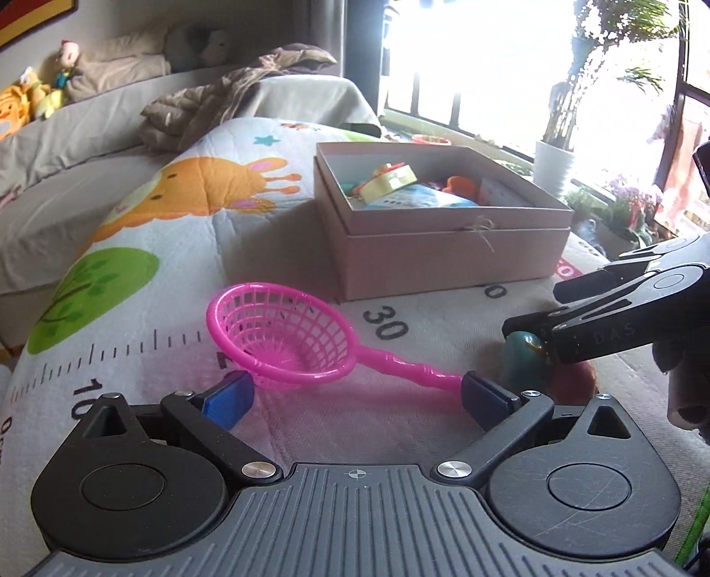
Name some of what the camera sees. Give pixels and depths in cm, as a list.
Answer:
- pink sieve [284, 337]: 17.3 cm
- teal toy [526, 364]: 15.7 cm
- mat [177, 275]: 24.8 cm

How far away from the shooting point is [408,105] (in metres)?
3.33

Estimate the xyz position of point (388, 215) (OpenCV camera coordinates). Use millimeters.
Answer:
(21, -48, 204)

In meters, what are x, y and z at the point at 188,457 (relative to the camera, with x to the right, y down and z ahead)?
(-0.037, 0.036, 0.060)

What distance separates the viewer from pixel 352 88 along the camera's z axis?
0.75 meters

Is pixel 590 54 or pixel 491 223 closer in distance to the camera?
pixel 491 223

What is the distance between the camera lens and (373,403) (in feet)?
0.56

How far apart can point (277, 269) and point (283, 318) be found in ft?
0.33

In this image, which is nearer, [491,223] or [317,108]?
[491,223]

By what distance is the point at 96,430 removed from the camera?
0.07m

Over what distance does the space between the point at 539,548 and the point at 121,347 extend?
0.24m

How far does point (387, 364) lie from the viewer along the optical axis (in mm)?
169

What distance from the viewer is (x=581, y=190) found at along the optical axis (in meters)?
1.64

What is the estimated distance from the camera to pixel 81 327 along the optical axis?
187 mm

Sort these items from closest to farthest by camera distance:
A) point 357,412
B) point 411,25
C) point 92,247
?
point 357,412 < point 92,247 < point 411,25

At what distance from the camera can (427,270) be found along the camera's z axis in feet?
0.77

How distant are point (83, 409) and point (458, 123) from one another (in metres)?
3.32

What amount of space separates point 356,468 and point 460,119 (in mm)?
3313
